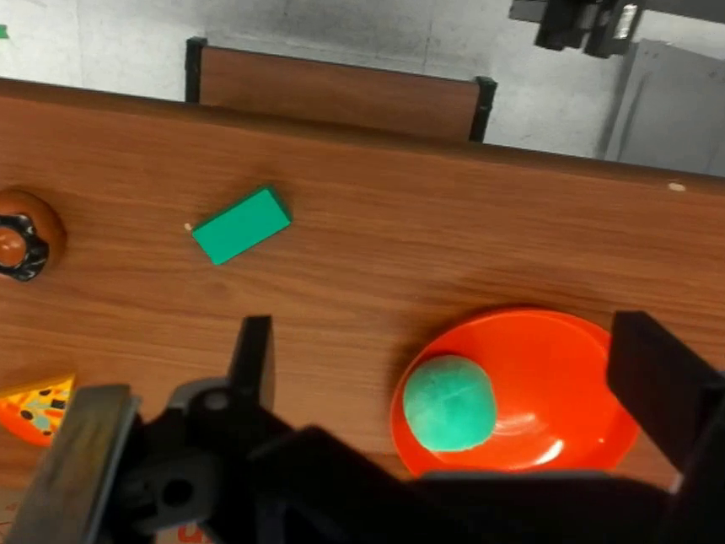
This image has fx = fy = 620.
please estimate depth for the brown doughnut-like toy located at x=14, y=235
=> Depth: 389 mm.
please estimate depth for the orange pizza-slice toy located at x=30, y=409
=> Depth: 462 mm.
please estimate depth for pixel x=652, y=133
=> Depth: 951 mm.
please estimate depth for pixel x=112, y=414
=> Depth: 106 mm.
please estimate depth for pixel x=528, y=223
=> Depth: 413 mm.
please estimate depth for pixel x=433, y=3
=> Depth: 1075 mm.
